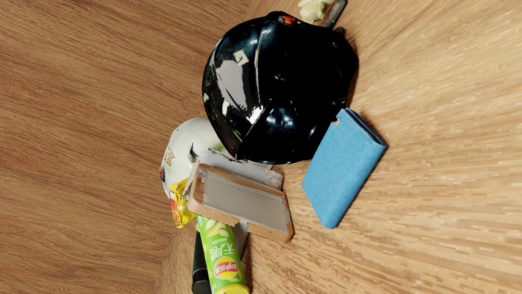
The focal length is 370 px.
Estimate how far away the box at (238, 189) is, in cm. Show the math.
Edges: (183, 194), (294, 231)
Actual size ≈ 21.9 cm
Size in pixels = sqrt((294 - 183)^2 + (231 - 194)^2) = 117 px
Distance from the camera = focal length * actual size / size in pixels = 370 * 21.9 / 117 = 69.3 cm
